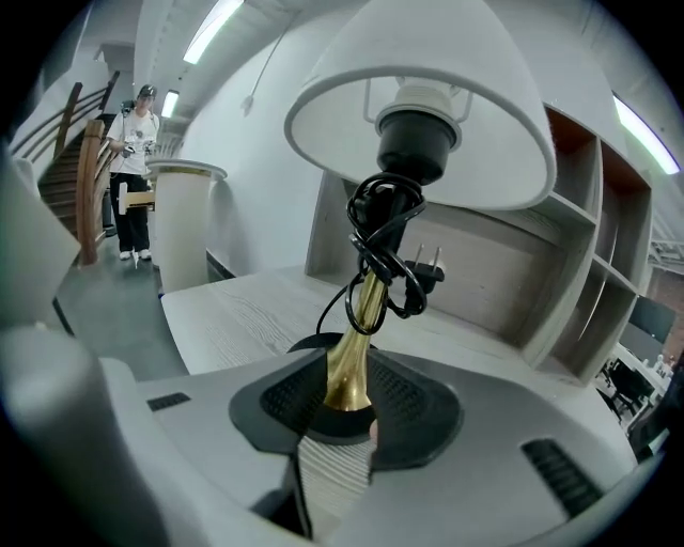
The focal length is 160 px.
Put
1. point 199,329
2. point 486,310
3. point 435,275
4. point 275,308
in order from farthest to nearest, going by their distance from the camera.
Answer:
point 486,310 → point 275,308 → point 199,329 → point 435,275

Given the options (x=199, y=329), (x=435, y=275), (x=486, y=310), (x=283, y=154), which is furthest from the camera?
(x=283, y=154)

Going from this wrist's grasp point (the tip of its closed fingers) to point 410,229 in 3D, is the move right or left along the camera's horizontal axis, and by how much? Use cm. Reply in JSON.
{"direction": "right", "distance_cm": 18.4}

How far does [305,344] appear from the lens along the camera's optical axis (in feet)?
0.578

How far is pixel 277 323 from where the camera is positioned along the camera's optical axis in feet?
0.744

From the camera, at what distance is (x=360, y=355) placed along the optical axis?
0.428 ft

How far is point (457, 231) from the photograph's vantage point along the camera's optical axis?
350mm

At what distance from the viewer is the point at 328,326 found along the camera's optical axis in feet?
0.809

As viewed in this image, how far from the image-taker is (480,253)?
33.2cm

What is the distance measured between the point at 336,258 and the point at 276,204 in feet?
1.371

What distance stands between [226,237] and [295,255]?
2.381 feet

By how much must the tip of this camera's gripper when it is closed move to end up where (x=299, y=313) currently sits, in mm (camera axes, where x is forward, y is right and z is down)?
(157, -69, 18)

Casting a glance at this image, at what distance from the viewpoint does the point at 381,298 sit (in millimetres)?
116

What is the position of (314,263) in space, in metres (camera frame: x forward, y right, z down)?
(0.430, -0.081, -0.023)

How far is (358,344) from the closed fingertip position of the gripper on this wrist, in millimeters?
29

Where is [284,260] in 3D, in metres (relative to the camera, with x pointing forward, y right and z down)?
(0.701, -0.270, -0.053)

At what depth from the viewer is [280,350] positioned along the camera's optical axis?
0.181 meters

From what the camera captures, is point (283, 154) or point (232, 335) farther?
point (283, 154)

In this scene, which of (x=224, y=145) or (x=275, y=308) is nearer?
(x=275, y=308)

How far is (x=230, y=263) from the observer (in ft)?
3.280

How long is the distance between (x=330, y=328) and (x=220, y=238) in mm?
1250

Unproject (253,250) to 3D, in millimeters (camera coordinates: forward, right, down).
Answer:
(819, -503, -118)

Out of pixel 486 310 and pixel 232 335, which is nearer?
pixel 232 335

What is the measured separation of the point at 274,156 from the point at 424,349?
909mm

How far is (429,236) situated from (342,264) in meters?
0.265

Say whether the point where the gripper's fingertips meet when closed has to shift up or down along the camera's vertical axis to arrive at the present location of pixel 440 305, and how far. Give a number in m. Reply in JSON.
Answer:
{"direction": "down", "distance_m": 0.038}

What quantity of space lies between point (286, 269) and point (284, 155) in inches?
21.38
